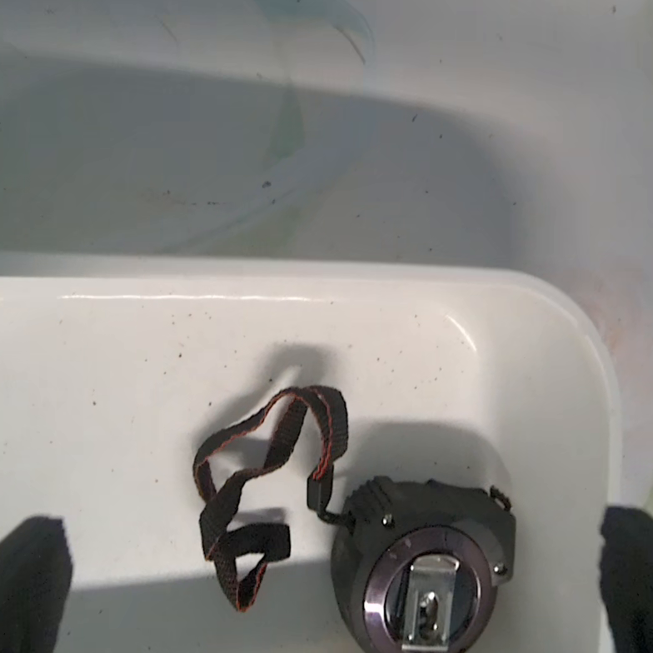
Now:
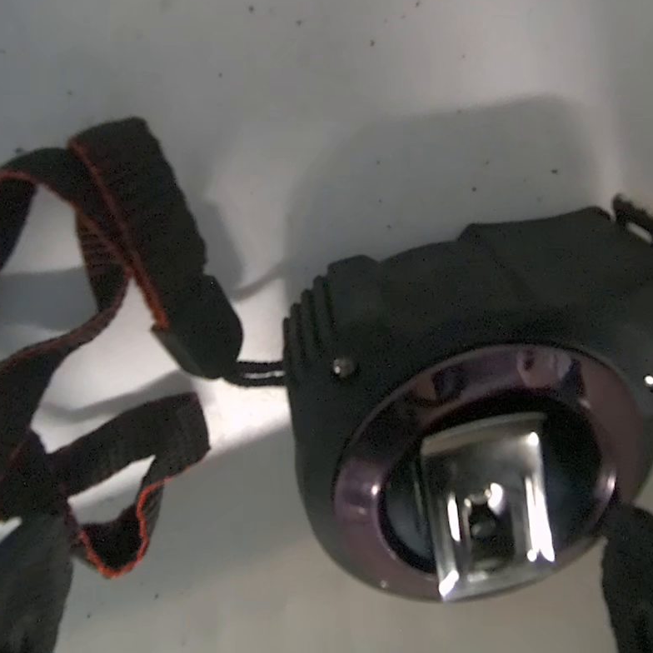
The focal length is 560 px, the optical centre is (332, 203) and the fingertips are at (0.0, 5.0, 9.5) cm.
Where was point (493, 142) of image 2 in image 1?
[447, 444]
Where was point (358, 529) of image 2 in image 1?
[375, 600]
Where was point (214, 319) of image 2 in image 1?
[328, 483]
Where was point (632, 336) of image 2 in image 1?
[494, 543]
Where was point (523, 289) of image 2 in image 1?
[457, 508]
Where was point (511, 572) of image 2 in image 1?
[432, 642]
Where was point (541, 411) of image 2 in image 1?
[456, 565]
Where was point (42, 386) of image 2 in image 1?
[239, 495]
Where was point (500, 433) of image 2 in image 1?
[441, 570]
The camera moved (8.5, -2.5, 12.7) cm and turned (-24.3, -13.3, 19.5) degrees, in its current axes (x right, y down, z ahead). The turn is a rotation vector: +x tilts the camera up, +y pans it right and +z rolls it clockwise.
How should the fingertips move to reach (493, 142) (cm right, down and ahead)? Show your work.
Same point in image 1: (447, 444)
Lens distortion: small
Without the rotation = (447, 444) rotated by (24.3, 13.3, -19.5) degrees = (615, 131)
Disparity in x = 615 - 493 = 122 px
Pixels from centre = 615 - 332 = 283 px
Depth = (focal length × move right - pixels from centre × move ahead) / disparity = (560 × 8.5 - 283 × 12.7) / 122 = (4760 - 3594.1) / 122 = 1165.9 / 122 = 9.6 cm
Right of the camera = (x - centre x) × depth / focal length = (493 - 332) × 9.6 / 560 = 2.8 cm
Down from the camera = (y - centre y) × depth / focal length = (142 - 203) × 9.6 / 560 = -1.0 cm
From the fingertips = (right, down, depth) - fingertips = (2.8, -1.0, 9.6) - (0.0, 5.0, 9.5) = (2.8, -6.0, 0.1) cm
Is that point where the fingertips would close? no
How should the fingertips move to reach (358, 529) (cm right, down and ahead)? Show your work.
Same point in image 1: (375, 600)
Lens distortion: small, but non-square pixels can throw off triangulation
Estimated depth ≈ 8.7 cm
Right of the camera ≈ 0.4 cm
Down from the camera ≈ 4.7 cm
From the fingertips = (right, down, depth) - fingertips = (0.4, 4.7, 8.7) - (0.0, 5.0, 9.5) = (0.4, -0.3, -0.8) cm
Is that point where the fingertips would close? yes
